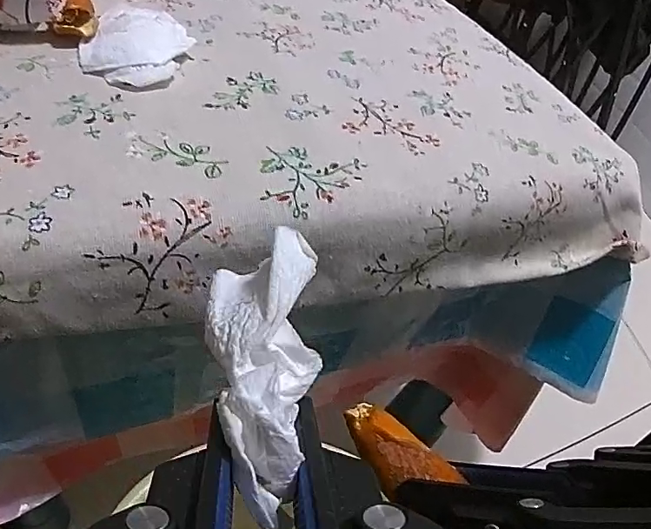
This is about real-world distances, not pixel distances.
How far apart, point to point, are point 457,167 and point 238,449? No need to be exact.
about 204 millimetres

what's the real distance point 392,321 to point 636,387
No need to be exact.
about 700 millimetres

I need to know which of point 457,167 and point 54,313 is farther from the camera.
point 457,167

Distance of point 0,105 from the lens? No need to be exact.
about 221 millimetres

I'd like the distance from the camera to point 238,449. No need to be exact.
about 91 millimetres

